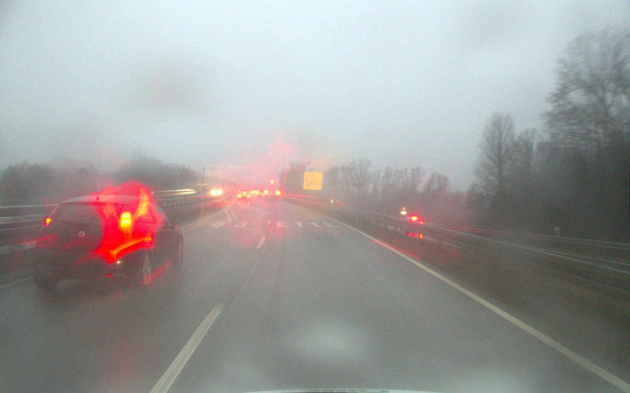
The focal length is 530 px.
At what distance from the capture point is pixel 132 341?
18.7 ft

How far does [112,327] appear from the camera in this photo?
651 centimetres

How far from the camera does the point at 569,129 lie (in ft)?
126

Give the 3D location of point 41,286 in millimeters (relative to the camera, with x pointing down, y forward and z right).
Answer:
(1080, 6470, -3409)

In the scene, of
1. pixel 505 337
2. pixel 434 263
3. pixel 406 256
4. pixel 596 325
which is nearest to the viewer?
pixel 505 337

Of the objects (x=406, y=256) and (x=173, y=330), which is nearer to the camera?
(x=173, y=330)

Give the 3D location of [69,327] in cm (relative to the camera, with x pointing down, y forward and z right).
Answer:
(153, 636, -300)

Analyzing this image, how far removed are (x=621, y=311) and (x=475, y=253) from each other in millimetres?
5559

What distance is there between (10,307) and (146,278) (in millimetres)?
2431

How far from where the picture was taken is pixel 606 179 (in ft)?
106

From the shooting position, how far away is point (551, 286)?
29.1 feet

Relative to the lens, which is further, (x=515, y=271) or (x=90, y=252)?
(x=515, y=271)

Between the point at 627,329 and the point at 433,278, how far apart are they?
4.04 m

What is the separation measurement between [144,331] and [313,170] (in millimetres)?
63673

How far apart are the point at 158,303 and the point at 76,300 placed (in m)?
1.02

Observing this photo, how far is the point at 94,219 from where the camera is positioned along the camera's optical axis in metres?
6.96

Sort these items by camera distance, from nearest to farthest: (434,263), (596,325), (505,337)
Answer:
(505,337), (596,325), (434,263)

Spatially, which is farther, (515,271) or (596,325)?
(515,271)

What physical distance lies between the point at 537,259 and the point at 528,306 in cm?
109

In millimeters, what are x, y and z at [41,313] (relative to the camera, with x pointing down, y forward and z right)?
(1400, 6457, -3394)

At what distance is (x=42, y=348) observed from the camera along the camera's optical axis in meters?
5.21

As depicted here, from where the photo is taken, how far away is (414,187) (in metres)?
75.1

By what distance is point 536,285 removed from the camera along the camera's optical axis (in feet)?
29.7
